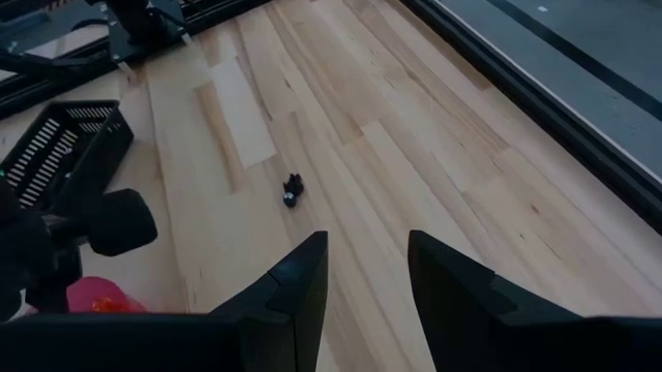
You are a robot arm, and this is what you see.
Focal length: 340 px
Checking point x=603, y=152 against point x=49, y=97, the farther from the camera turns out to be point x=49, y=97.
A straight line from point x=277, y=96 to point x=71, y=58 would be 366 mm long.
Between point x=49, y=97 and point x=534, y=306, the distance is 698 mm.
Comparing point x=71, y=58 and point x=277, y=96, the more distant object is point x=71, y=58.
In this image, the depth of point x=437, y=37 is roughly 440 mm.
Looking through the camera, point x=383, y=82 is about 415 mm away.
